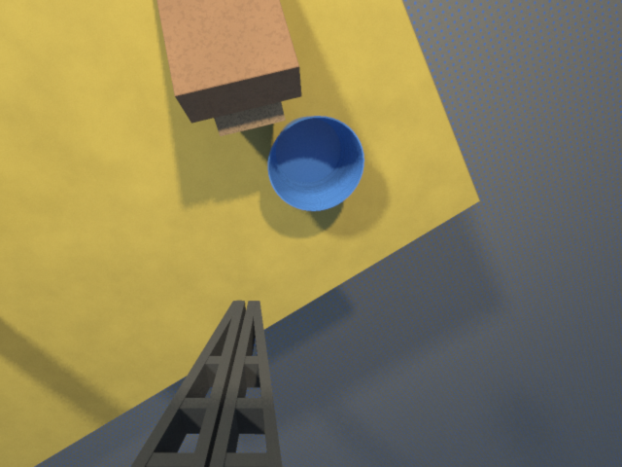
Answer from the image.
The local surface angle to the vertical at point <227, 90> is 45 degrees.
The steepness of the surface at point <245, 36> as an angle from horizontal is 45 degrees.
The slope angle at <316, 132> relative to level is 0 degrees.
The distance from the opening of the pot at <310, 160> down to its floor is 6 cm.
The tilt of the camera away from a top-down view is 30 degrees.
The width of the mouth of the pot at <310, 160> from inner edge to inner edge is 10 cm.
